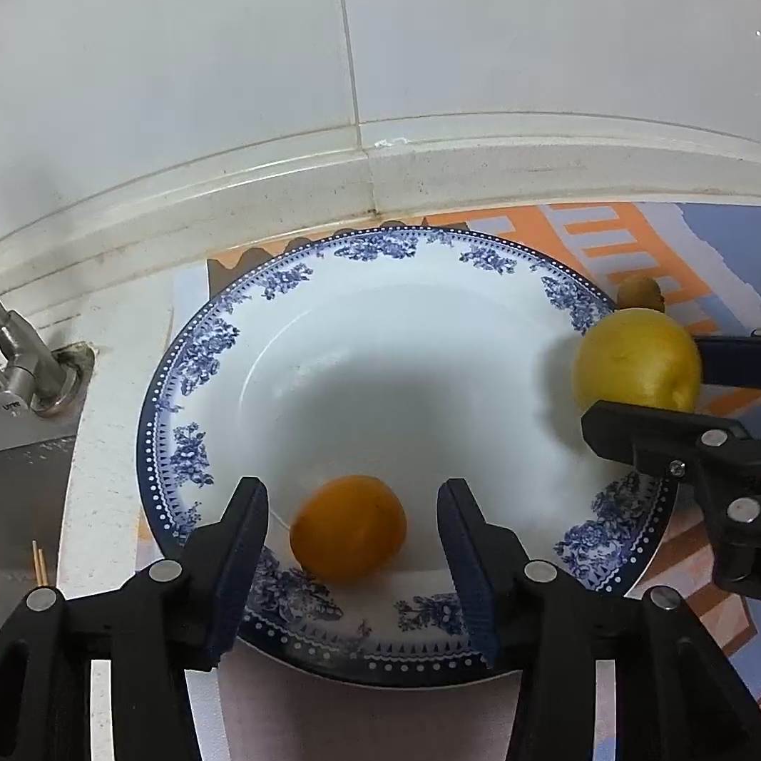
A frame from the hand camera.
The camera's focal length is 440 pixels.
How wide must the gripper open to fit around the small orange?
About 3.5 centimeters.
What's the distance between the blue-and-white plate at (x=215, y=350) and the small orange at (x=349, y=528)?
About 11.4 centimeters apart.
Do you think the small orange or the blue-and-white plate is closer to the camera?
The small orange, it seems.
Estimate depth: the large yellow citrus fruit.
It's about 11.4 centimeters away.
